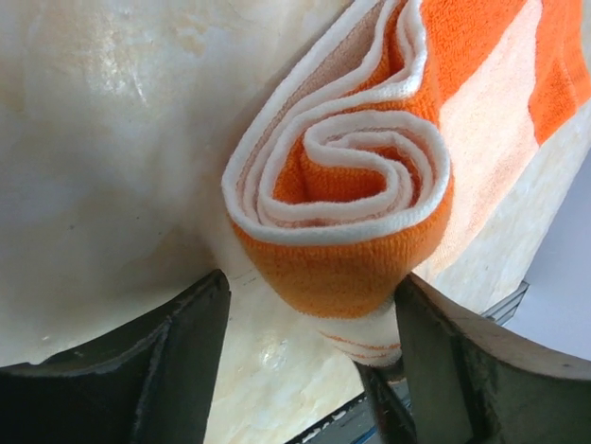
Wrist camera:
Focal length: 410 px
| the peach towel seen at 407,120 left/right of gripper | Right. |
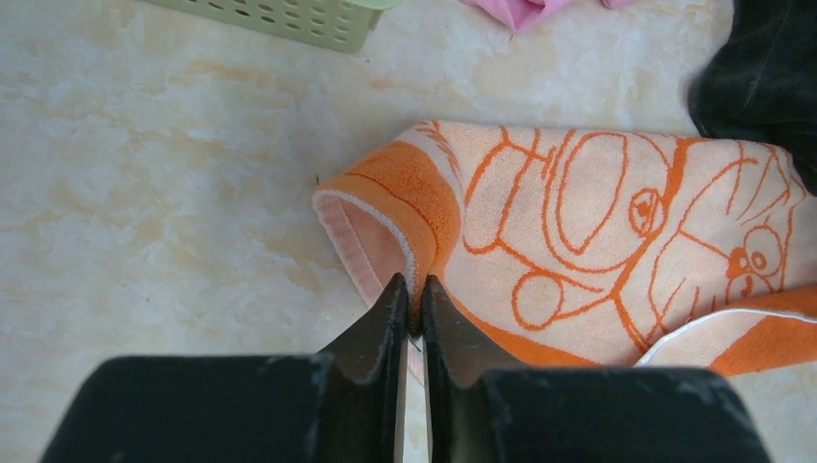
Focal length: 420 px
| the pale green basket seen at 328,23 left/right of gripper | Left. |
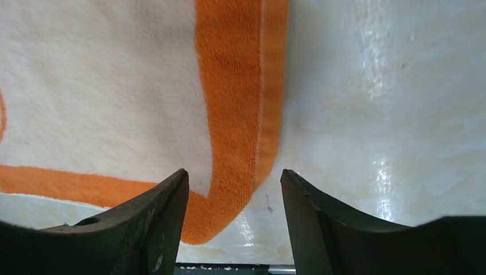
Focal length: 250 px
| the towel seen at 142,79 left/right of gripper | Left. |
